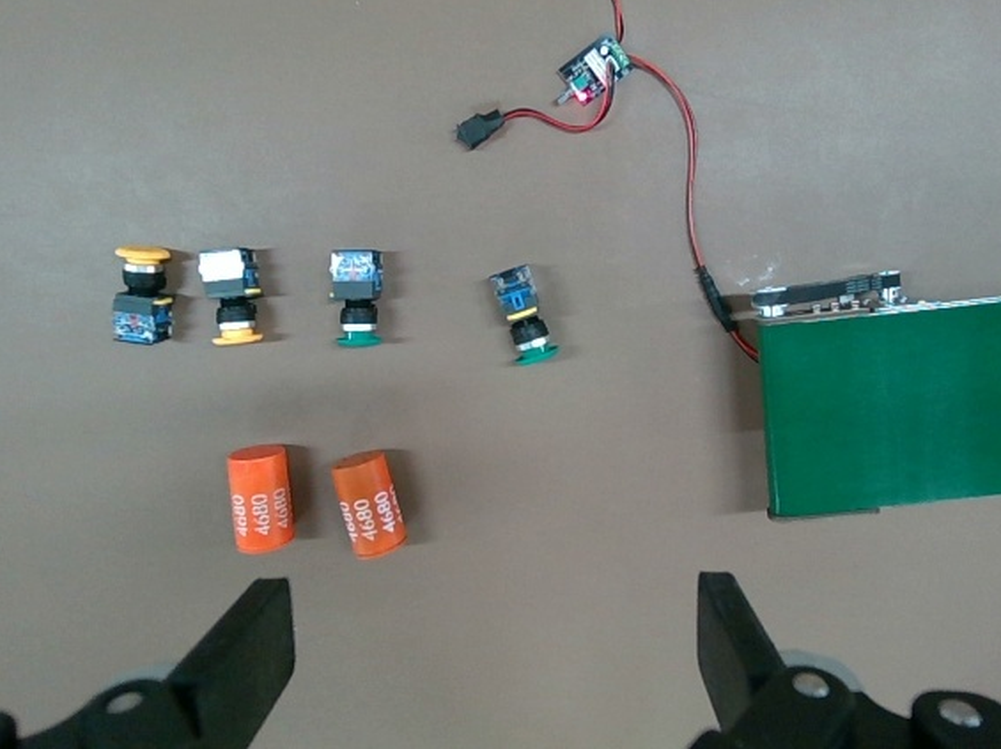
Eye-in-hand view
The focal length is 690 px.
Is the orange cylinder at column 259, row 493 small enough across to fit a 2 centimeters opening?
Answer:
No.
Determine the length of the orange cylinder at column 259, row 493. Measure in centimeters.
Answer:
9 centimeters.
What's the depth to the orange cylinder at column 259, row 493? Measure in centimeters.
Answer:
56 centimeters.
